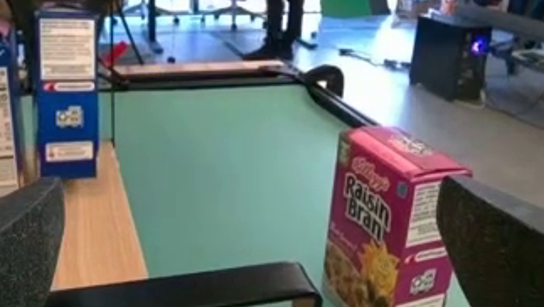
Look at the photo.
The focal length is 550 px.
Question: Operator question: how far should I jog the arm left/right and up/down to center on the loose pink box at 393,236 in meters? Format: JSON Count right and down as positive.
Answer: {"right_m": 0.09, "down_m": 0.12}

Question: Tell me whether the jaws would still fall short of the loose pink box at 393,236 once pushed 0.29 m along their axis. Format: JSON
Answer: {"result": false}

